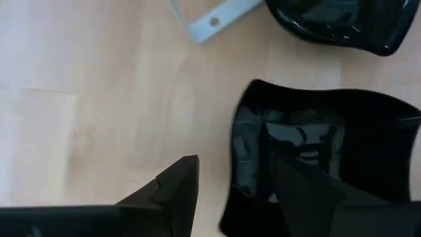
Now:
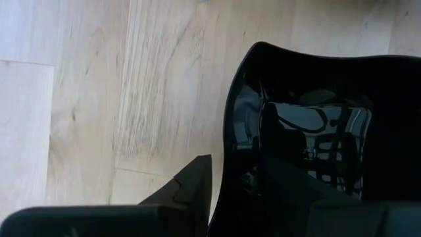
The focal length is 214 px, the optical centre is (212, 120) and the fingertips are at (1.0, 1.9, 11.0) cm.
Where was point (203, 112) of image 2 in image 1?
[198, 132]
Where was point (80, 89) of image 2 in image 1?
[96, 113]
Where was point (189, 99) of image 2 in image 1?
[186, 122]
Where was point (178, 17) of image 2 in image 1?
[178, 58]
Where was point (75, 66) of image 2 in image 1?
[94, 94]
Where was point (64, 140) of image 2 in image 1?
[81, 154]
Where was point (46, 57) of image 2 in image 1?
[71, 87]
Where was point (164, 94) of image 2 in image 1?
[166, 117]
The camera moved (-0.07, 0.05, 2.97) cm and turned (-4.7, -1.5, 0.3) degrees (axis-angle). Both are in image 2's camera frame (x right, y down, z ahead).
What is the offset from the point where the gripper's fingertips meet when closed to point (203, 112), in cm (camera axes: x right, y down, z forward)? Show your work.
In image 1: (198, 132)
Lens distortion: small
With the camera's turn undone = (198, 132) rotated by (4.7, 1.5, -0.3) degrees = (204, 114)
Shift in y = 114 - 112 = 2 px, too small to triangulate
Estimated depth ~ 11.9 cm
Right of the camera = (x - centre x) * depth / focal length = (203 - 212) * 11.9 / 214 = -0.5 cm
Down from the camera = (y - centre y) * depth / focal length = (112 - 120) * 11.9 / 214 = -0.4 cm
Offset = (right, down, depth) - fingertips = (-0.5, -0.4, 11.9) - (1.0, 1.9, 11.0) = (-1.5, -2.3, 0.9) cm
Between the fingers? no
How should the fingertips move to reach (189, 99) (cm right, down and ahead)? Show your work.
In image 1: (186, 122)
Lens distortion: small
With the camera's turn undone = (186, 122) rotated by (4.7, 1.5, -0.3) degrees = (192, 105)
Shift in y = 105 - 99 = 6 px, too small to triangulate
Estimated depth ~ 12.0 cm
Right of the camera = (x - centre x) * depth / focal length = (189 - 212) * 12.0 / 214 = -1.3 cm
Down from the camera = (y - centre y) * depth / focal length = (99 - 120) * 12.0 / 214 = -1.2 cm
Offset = (right, down, depth) - fingertips = (-1.3, -1.2, 12.0) - (1.0, 1.9, 11.0) = (-2.3, -3.1, 1.0) cm
Between the fingers? no
